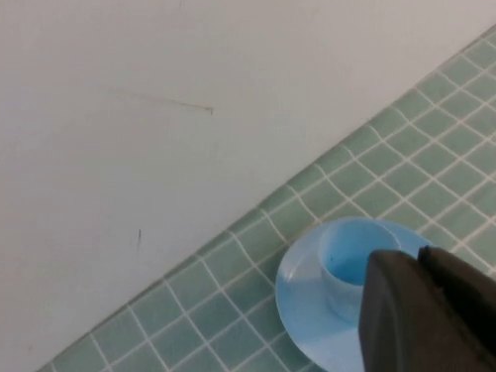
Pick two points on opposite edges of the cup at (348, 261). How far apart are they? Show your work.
Physical size ~ 9.1 cm
Opposite edges: (327, 299), (372, 220)
Size in the image = sqrt((372 - 327)**2 + (299 - 220)**2) = 91 px
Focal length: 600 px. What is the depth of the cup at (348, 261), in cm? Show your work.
Distance from the camera = focal length * physical size / size in the image = 600 * 9.1 / 91 = 60.0 cm
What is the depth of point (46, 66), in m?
0.444
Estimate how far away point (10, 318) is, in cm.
55.8
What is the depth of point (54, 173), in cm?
50.2
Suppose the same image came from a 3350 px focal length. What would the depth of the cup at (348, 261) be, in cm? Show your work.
Distance from the camera = focal length * physical size / size in the image = 3350 * 9.1 / 91 = 335.0 cm
